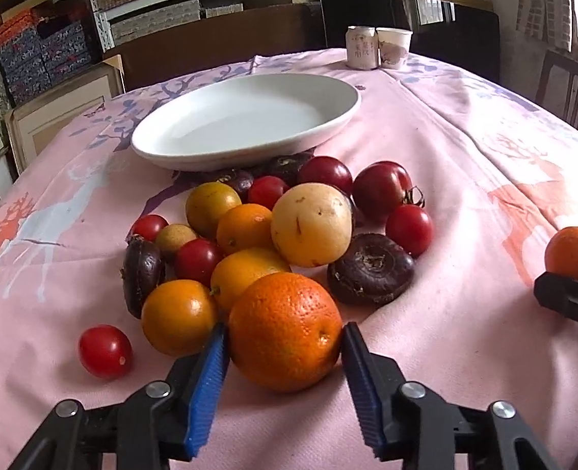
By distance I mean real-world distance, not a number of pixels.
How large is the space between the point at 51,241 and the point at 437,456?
0.32 m

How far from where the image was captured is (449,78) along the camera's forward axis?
0.47 metres

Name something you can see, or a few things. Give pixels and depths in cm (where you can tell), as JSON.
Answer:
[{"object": "paper cup", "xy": [393, 48], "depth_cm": 52.0}, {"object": "pink deer-print tablecloth", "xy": [441, 162], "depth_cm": 25.7}, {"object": "pale yellow round fruit", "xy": [310, 225], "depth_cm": 14.2}, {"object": "can", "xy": [360, 48], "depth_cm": 52.9}, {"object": "large orange", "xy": [286, 329], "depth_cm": 10.2}, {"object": "oval white plate", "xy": [248, 142]}]

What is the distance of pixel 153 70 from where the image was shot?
43.69 inches

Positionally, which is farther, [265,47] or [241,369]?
[265,47]

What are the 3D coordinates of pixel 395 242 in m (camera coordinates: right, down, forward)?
(0.061, 0.004, 0.173)

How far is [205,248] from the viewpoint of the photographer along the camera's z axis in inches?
6.57

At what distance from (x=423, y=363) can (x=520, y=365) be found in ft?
0.17

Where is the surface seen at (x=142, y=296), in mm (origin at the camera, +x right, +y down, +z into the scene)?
(-74, 31, 145)

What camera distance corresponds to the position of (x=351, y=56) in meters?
0.55

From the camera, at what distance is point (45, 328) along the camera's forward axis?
15.7 cm

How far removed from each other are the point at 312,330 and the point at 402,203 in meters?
0.12

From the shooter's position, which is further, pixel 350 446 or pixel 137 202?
pixel 137 202

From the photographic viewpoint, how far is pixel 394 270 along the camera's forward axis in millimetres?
152

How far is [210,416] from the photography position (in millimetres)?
78

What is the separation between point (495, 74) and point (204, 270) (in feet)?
5.86

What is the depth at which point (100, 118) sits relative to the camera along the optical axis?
1.745ft

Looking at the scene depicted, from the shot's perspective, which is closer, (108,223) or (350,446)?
(350,446)
